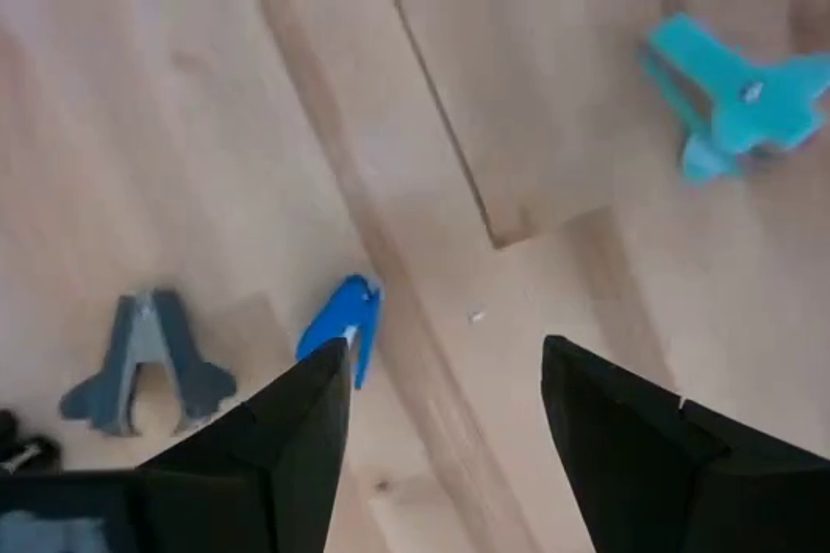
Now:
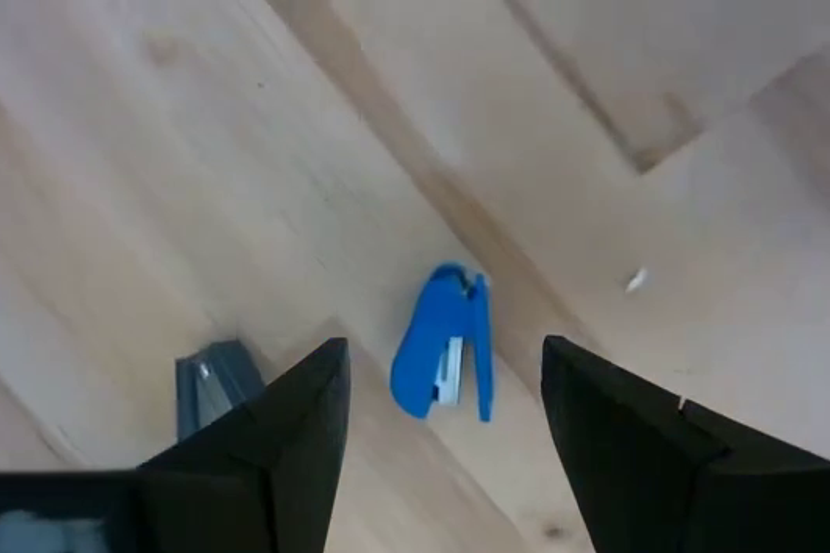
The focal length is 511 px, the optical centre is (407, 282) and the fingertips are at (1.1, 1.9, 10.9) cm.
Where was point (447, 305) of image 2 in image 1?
[351, 303]
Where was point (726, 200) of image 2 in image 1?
[540, 281]
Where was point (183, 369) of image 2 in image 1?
[123, 305]
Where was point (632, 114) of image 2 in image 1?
[499, 210]
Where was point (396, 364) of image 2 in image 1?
[303, 339]
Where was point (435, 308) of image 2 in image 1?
[342, 304]
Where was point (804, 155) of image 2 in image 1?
[587, 267]
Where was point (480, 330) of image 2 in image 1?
[369, 325]
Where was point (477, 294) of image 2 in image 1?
[373, 300]
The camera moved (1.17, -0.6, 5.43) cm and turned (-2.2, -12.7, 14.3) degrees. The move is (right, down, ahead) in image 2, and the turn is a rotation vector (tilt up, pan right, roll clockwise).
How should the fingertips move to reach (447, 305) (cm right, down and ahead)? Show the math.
Same point in image 1: (351, 303)
Lens distortion: small
Without the rotation = (351, 303) rotated by (2.2, 12.7, -14.3) degrees = (468, 283)
Shift in y = 283 - 305 = -22 px
Pixels from centre = 283 - 282 = 1 px
Depth = (focal length · move down - pixels from centre · move ahead) / shift = (511 · (-0.6) - 1 · 5.43) / (-22) = (-306.6 - 5.43) / (-22) = -312.03 / (-22) = 14.2 cm
Right of the camera = (x - centre x) · depth / focal length = (447 - 407) · 14.2 / 511 = 1.1 cm
Down from the camera = (y - centre y) · depth / focal length = (305 - 282) · 14.2 / 511 = 0.6 cm
Offset = (right, down, depth) - fingertips = (1.1, 0.6, 14.2) - (1.1, 1.9, 10.9) = (0.0, -1.3, 3.3) cm
Is that point where the fingertips would close? no
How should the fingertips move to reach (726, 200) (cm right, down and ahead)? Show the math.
Same point in image 1: (540, 281)
Lens distortion: small
Without the rotation = (540, 281) rotated by (2.2, 12.7, -14.3) degrees = (662, 210)
Shift in x = 662 - 726 = -64 px
Pixels from centre = 662 - 407 = 255 px
Depth = (focal length · move right - pixels from centre · move ahead) / shift = (511 · 1.17 - 255 · 5.43) / (-64) = (597.87 - 1384.65) / (-64) = -786.78 / (-64) = 12.3 cm
Right of the camera = (x - centre x) · depth / focal length = (726 - 407) · 12.3 / 511 = 7.7 cm
Down from the camera = (y - centre y) · depth / focal length = (200 - 282) · 12.3 / 511 = -2.0 cm
Offset = (right, down, depth) - fingertips = (7.7, -2.0, 12.3) - (1.1, 1.9, 10.9) = (6.6, -3.9, 1.4) cm
Is that point where the fingertips would close? no
